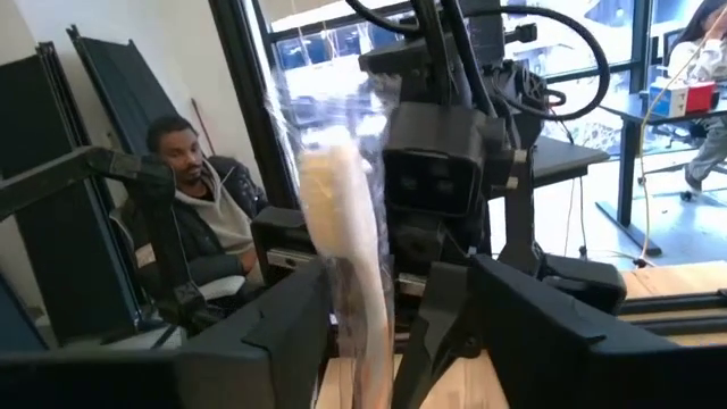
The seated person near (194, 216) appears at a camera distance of 135 centimeters.
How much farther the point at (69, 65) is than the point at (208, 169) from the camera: 66 centimeters.
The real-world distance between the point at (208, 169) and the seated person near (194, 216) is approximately 21 centimeters.
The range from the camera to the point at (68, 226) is 219 centimeters.
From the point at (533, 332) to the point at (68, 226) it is 282 centimeters.
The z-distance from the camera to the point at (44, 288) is 227 centimeters.
